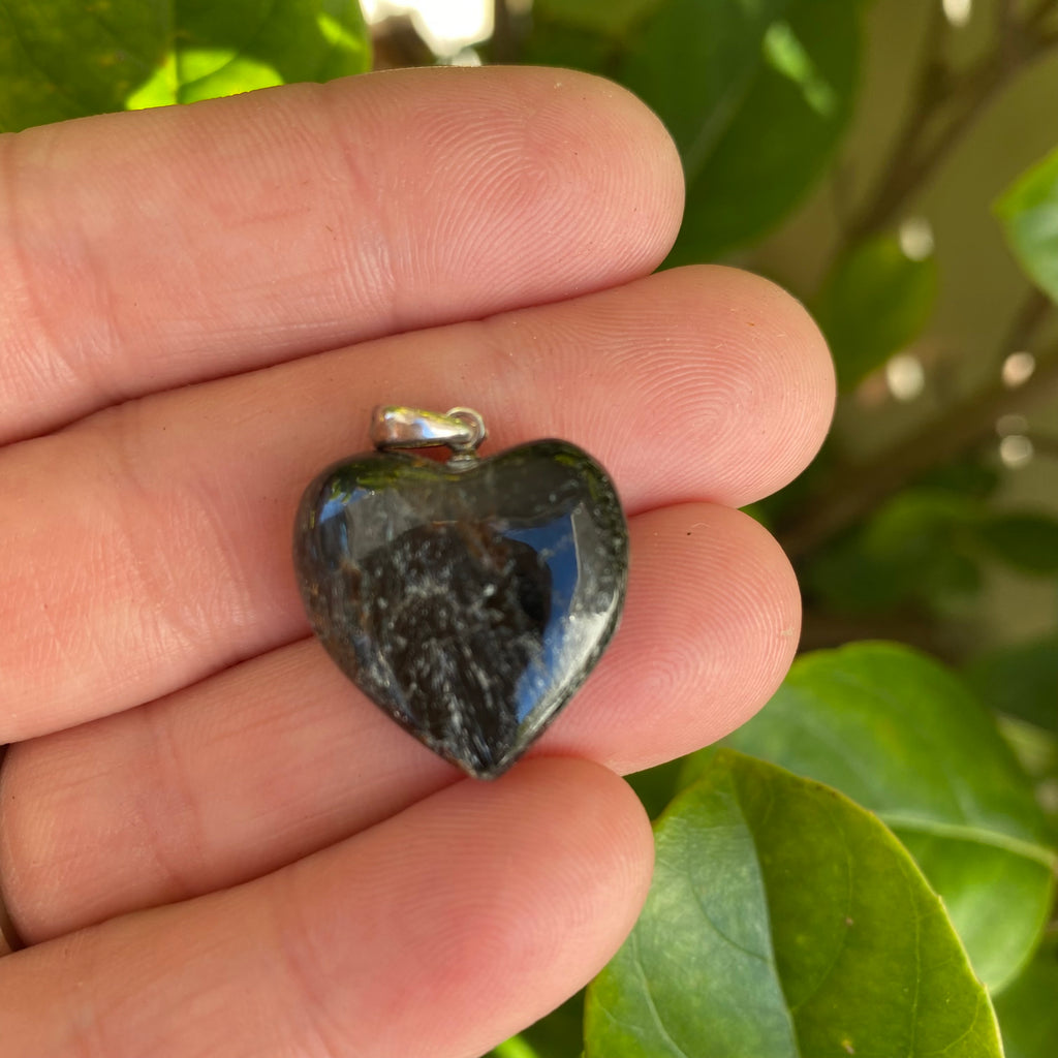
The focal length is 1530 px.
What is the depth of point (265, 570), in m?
0.109
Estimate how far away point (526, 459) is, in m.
0.101
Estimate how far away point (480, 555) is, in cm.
10.1
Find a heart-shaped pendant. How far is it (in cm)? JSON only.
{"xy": [463, 582], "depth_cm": 10.1}
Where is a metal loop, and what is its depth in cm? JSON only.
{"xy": [427, 429], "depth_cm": 10.4}
